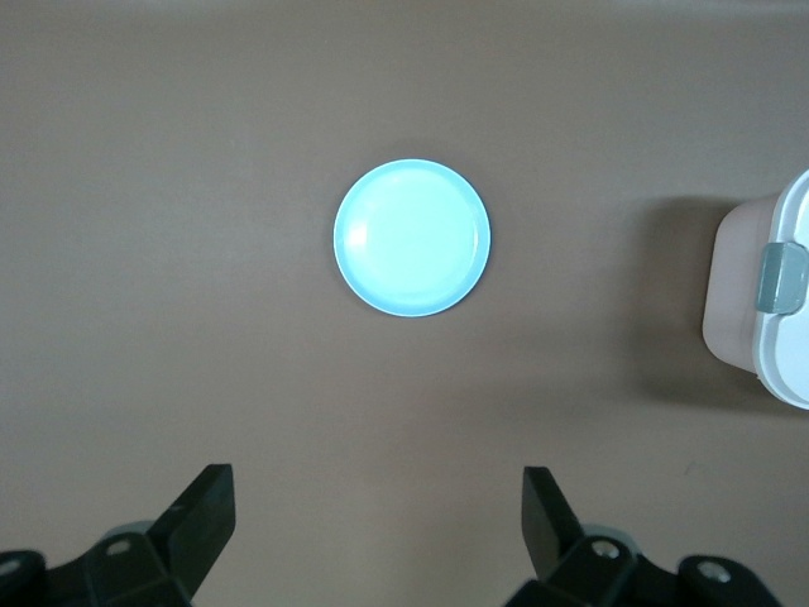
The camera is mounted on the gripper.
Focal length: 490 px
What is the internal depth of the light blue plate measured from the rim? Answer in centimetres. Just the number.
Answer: 1
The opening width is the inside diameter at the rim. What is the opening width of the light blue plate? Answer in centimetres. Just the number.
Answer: 17
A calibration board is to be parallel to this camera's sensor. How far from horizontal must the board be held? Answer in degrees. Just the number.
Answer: 4
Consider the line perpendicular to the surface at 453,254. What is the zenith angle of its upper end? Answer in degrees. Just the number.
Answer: 2
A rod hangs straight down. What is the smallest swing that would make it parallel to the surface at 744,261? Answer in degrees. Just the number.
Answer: 9
